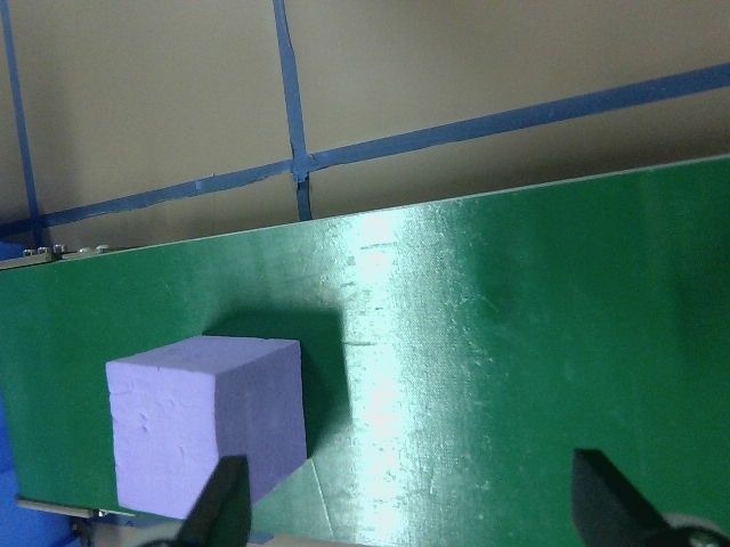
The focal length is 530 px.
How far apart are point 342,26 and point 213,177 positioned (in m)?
0.122

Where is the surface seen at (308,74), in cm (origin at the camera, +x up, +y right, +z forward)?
(11.5, -3.5, 30.6)

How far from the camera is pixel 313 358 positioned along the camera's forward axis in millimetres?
236

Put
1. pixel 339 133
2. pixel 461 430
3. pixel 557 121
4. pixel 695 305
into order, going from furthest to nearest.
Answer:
pixel 339 133 > pixel 557 121 > pixel 461 430 > pixel 695 305

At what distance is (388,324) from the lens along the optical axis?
0.219 m

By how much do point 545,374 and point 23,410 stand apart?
30.8 cm

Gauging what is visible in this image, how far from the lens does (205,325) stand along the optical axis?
258 millimetres

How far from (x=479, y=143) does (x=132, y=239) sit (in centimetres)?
25.0

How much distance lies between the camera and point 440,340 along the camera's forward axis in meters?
0.212

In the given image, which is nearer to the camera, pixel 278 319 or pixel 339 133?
pixel 278 319

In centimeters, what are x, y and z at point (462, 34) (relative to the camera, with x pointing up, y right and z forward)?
(12.2, 4.7, 27.0)

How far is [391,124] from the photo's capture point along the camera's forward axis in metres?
0.289

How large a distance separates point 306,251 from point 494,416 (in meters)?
0.104

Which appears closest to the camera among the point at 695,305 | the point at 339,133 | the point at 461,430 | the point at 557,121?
the point at 695,305

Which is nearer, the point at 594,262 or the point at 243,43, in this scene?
the point at 594,262

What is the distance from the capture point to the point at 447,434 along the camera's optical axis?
215 mm

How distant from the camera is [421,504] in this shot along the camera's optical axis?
0.732 feet

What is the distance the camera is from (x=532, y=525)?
0.680 feet

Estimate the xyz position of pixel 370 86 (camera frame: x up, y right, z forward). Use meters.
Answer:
(0.103, 0.000, 0.292)

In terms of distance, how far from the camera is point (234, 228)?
33.7 cm

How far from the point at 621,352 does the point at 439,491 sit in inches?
3.65

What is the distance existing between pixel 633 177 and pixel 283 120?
0.205 m

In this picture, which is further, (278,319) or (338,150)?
(338,150)
